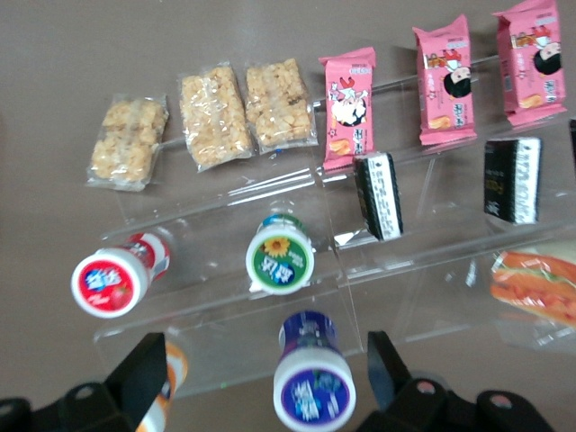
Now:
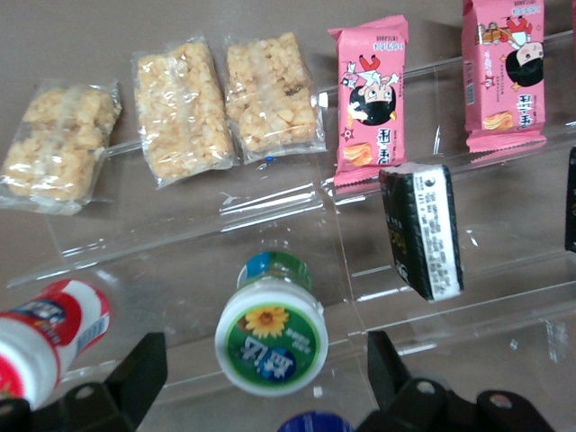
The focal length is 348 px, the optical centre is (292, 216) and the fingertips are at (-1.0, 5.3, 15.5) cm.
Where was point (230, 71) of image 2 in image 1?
[249, 87]
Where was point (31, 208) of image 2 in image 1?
[110, 186]
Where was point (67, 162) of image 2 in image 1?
[136, 154]
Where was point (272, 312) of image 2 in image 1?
[280, 241]
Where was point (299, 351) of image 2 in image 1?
[296, 265]
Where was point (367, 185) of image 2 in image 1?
[347, 169]
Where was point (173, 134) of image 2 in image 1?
[208, 133]
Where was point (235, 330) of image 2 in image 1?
[258, 252]
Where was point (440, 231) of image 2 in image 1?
[386, 195]
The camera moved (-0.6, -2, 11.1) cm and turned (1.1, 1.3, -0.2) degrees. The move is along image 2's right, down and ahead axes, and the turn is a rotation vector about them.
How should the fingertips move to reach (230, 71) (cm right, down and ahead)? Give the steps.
Match in image 1: (249, 87)
Lens distortion: small
With the camera's turn undone = (249, 87) rotated by (-1.1, -1.3, 0.2) degrees = (242, 94)
Shift in y = 94 − 71 = 23 px
Pixels from centre = 94 − 216 = -122 px
Depth = (focal length × move down − pixels from centre × move ahead) / shift = (348 × (-2) − (-122) × 11.1) / 23 = (-696 − (-1354.2)) / 23 = 658.2 / 23 = 28.6 cm
Right of the camera = (x − centre x) × depth / focal length = (230 − 292) × 28.6 / 348 = -5.1 cm
Down from the camera = (y − centre y) × depth / focal length = (71 − 216) × 28.6 / 348 = -11.9 cm
Offset = (right, down, depth) − fingertips = (-5.1, -11.9, 28.6) − (-1.0, 5.3, 15.5) = (-4.1, -17.2, 13.1) cm
Would the fingertips close on that exact spot? no
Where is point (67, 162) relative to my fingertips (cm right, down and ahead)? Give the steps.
Match in image 1: (136, 154)
Lens distortion: small
With the camera's turn undone = (136, 154) rotated by (-1.1, -1.3, 0.2) degrees = (127, 160)
Shift in x = 127 − 67 = 60 px
Pixels from centre = 127 − 292 = -165 px
Depth = (focal length × move right − pixels from centre × move ahead) / shift = (348 × (-0.6) − (-165) × 11.1) / 60 = (-208.8 − (-1831.5)) / 60 = 1622.7 / 60 = 27.0 cm
Right of the camera ≈ -17.6 cm
Down from the camera ≈ -4.3 cm
Offset = (right, down, depth) − fingertips = (-17.6, -4.3, 27.0) − (-1.0, 5.3, 15.5) = (-16.6, -9.6, 11.5) cm
Would the fingertips close on that exact spot? no
